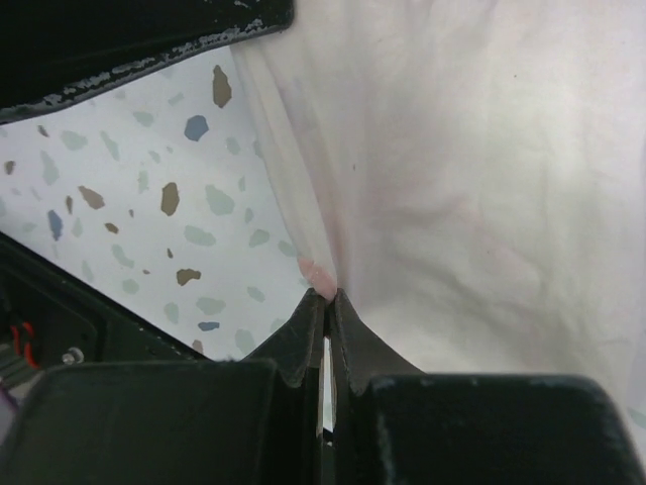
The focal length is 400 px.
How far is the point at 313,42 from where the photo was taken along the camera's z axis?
0.574 ft

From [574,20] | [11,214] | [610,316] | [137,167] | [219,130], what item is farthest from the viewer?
[11,214]

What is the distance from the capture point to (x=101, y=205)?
0.25m

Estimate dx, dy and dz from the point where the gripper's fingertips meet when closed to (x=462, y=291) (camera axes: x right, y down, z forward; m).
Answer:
(0.060, 0.001, 0.028)

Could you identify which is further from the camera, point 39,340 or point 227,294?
point 39,340

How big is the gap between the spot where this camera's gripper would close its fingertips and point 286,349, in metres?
0.06

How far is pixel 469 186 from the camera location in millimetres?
164

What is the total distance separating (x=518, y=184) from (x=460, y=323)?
0.07 m

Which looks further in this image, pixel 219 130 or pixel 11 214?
pixel 11 214

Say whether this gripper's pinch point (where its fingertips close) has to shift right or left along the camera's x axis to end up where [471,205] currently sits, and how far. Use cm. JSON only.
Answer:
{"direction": "right", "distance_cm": 6.0}

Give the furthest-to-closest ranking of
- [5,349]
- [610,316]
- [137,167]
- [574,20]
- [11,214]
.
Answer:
[5,349], [11,214], [137,167], [610,316], [574,20]

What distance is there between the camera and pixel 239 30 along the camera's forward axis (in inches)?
3.99

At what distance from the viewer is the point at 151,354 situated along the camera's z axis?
26.9 cm

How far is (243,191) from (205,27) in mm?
120

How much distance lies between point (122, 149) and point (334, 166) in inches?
5.30

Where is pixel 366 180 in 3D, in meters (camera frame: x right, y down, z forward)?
(0.016, -0.031, 0.178)

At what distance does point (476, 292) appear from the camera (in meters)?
0.17

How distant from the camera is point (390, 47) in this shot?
6.31 inches

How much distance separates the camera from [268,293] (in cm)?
22.5

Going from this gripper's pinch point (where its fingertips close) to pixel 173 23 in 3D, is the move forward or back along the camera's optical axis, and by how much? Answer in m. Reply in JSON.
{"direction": "back", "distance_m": 0.060}

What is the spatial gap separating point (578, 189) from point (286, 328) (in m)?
0.13

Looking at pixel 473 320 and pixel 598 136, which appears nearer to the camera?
pixel 598 136

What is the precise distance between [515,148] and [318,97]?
88 millimetres

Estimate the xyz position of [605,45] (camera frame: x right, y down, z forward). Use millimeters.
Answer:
(97, -71, 138)

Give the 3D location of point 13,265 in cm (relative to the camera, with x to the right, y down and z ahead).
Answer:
(-23.2, 1.2, 28.6)

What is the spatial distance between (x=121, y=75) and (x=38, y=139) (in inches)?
8.69

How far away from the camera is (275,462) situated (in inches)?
1.65
